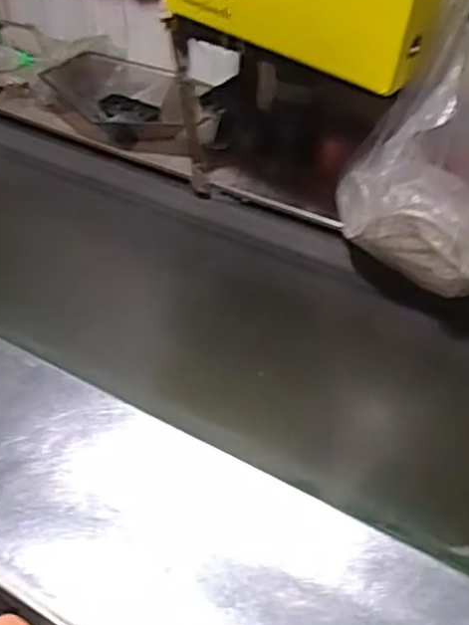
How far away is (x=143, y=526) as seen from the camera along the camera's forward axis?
61.3cm

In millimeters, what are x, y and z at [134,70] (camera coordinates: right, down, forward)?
(-188, -454, 1288)

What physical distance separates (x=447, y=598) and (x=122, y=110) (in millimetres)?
920

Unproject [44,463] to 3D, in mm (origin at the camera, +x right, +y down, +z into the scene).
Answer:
(-188, 149, 653)

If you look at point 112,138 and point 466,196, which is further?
point 112,138

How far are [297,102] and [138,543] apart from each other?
0.784 meters

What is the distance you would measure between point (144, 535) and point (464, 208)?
20.54 inches

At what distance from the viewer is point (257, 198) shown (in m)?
1.092

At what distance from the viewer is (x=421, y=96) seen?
31.09 inches

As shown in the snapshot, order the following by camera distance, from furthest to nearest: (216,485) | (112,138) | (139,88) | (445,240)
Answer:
(139,88), (112,138), (445,240), (216,485)

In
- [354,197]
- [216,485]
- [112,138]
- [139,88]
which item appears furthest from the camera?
[139,88]

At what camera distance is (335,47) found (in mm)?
794

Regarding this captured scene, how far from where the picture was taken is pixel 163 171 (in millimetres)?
1151

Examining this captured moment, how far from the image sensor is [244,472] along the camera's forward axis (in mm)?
656

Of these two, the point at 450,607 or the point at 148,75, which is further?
the point at 148,75

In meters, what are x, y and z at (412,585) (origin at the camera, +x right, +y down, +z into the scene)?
(0.154, 0.237, 0.584)

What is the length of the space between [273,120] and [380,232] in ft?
1.345

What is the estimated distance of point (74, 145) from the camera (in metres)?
1.181

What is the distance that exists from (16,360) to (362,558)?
420 millimetres

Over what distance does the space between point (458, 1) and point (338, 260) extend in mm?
363

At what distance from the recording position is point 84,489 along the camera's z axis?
0.636 metres

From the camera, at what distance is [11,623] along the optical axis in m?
0.375
